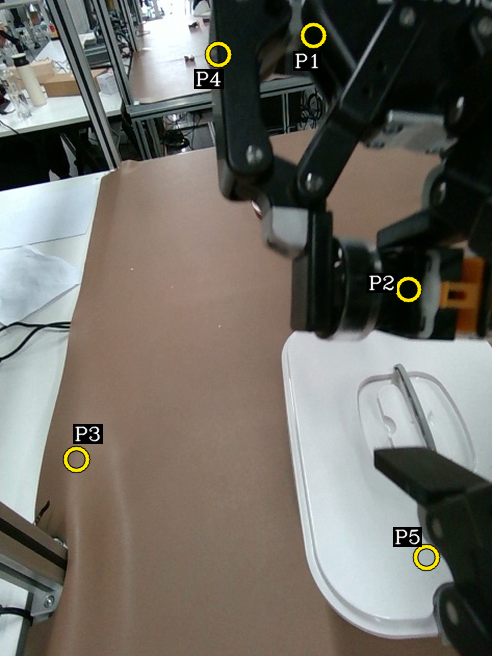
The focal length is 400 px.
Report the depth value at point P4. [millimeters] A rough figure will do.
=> approximately 156 mm
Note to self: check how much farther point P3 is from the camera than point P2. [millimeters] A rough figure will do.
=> approximately 433 mm
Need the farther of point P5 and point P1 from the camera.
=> point P5
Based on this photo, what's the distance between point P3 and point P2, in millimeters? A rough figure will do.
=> approximately 567 mm
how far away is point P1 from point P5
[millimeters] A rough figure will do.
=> approximately 352 mm
